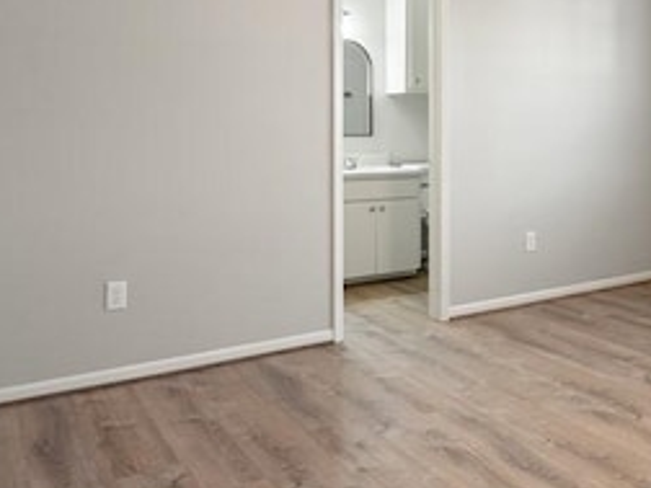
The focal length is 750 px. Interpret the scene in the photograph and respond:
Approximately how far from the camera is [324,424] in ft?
10.2

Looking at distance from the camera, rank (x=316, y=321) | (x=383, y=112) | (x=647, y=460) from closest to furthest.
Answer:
(x=647, y=460) < (x=316, y=321) < (x=383, y=112)

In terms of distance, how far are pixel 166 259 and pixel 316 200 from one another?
2.60ft

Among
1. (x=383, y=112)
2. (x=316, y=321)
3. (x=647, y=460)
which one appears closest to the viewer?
(x=647, y=460)

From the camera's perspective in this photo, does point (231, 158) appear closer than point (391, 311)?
Yes

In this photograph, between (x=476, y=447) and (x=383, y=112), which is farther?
(x=383, y=112)

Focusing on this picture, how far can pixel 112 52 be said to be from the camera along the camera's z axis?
3.47 metres

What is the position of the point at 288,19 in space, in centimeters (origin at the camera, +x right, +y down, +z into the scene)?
(-18, -116, 380)

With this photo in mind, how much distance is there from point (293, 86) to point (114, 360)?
1512mm

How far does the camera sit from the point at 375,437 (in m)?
2.95

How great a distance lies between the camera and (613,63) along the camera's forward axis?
4.88 meters

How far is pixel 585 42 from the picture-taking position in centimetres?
473

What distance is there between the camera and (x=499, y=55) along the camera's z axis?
14.5ft

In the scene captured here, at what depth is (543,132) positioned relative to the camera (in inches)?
184

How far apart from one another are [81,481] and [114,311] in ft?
3.34

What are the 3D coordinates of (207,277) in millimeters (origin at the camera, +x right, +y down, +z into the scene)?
(-529, 135, 3838)

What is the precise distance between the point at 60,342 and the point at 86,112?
1.00 m

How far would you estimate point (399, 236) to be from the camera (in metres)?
5.53

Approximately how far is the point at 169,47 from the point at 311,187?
100 centimetres

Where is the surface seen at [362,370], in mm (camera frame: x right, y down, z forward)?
(206, 578, 3705)

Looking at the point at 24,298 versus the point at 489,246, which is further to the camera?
the point at 489,246

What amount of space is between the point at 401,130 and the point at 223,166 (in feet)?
8.81

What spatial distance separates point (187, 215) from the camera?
3.74 m
